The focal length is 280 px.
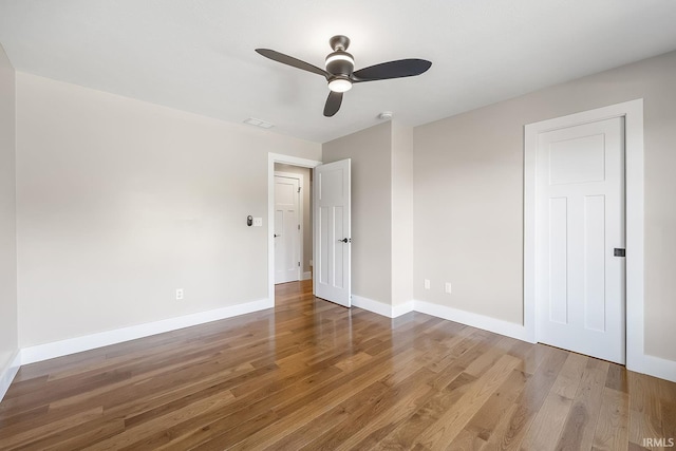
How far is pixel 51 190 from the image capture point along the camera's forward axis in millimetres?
2518

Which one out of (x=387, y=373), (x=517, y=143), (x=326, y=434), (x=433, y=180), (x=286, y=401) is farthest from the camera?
(x=433, y=180)

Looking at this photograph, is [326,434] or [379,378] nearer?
[326,434]

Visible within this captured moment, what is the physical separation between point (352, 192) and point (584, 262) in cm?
262

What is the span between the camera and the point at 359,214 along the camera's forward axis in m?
3.94

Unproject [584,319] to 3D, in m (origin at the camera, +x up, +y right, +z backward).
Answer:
(-0.84, 2.20, -2.53)

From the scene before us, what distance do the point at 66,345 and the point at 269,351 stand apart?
72.6 inches

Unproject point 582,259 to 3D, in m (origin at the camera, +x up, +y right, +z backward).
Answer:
(-0.30, 2.19, -2.54)

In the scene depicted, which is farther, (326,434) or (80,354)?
(80,354)

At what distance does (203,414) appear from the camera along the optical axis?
70.8 inches

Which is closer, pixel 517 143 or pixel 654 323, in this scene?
pixel 654 323

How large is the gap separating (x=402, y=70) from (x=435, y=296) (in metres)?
2.71

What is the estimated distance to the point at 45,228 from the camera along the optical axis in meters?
2.49

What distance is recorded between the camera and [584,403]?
1.86 metres

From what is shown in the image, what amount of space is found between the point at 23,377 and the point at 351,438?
259 centimetres

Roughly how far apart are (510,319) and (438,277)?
874 millimetres

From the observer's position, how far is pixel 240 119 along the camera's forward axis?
3.47 m

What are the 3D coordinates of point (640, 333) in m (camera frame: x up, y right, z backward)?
(-0.84, 2.37, -2.22)

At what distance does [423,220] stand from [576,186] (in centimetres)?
157

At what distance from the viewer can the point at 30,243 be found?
2432 mm

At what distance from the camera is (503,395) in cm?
196

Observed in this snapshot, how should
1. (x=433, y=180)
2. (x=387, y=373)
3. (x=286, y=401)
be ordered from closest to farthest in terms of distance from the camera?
(x=286, y=401) → (x=387, y=373) → (x=433, y=180)

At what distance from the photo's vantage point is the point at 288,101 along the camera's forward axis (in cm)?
294
